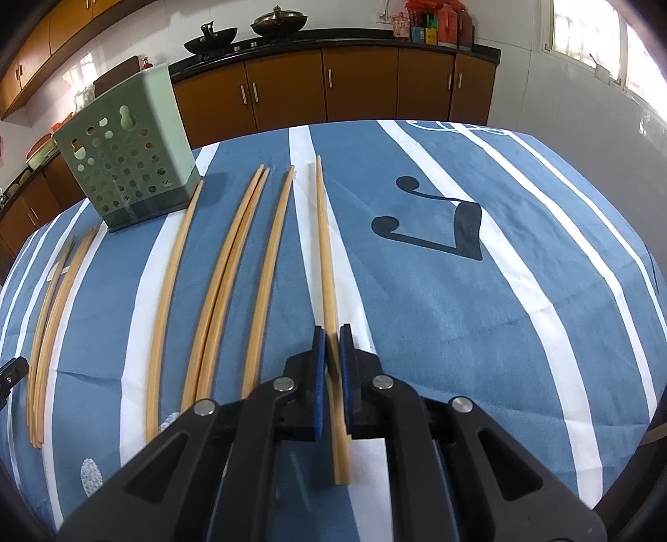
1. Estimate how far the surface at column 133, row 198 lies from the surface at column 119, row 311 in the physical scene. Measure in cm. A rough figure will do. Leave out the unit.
12
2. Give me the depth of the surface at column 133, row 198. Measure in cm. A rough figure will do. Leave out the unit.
19
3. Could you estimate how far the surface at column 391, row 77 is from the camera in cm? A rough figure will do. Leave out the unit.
107
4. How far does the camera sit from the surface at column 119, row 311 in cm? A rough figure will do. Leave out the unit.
14
